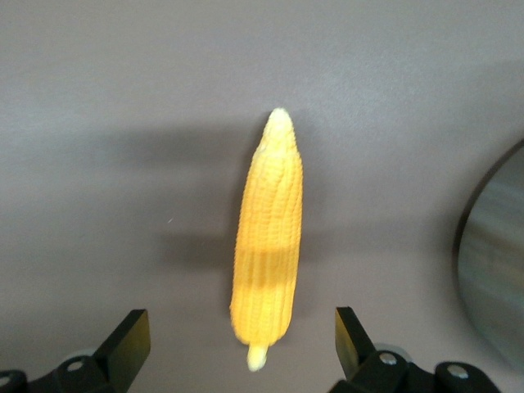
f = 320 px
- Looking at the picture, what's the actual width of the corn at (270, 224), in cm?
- approx. 4.6 cm
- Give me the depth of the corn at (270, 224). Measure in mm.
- approx. 222 mm
